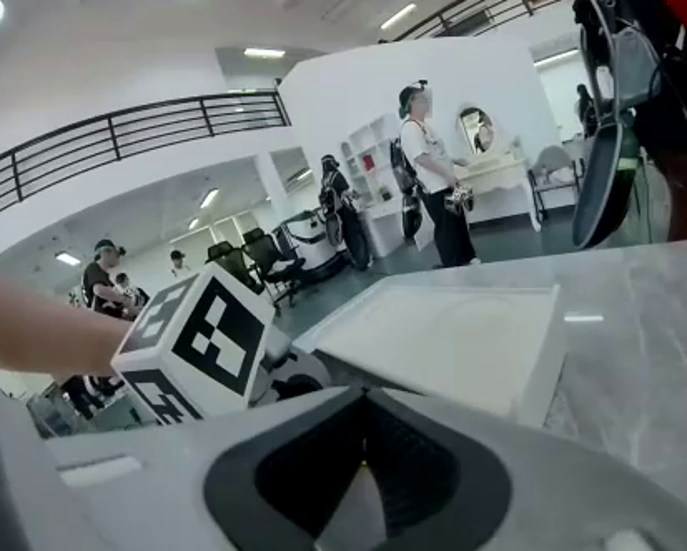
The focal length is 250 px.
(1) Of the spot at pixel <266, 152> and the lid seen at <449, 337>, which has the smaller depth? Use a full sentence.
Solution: The nearer to the camera, of the spot at pixel <266, 152> and the lid seen at <449, 337>, is the lid seen at <449, 337>.
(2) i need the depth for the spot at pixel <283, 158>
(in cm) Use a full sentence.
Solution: Seen from the camera, the spot at pixel <283, 158> lies at a depth of 463.1cm.
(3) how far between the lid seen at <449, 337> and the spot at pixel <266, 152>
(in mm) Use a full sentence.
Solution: The lid seen at <449, 337> and the spot at pixel <266, 152> sit about 4689mm from each other.
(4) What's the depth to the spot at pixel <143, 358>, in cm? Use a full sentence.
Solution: The z-distance from the camera to the spot at pixel <143, 358> is 10.6cm.
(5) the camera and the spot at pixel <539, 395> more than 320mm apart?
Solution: Nope
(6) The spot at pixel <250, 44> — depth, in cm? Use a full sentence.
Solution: Looking through the camera, the spot at pixel <250, 44> is about 414.9cm away.
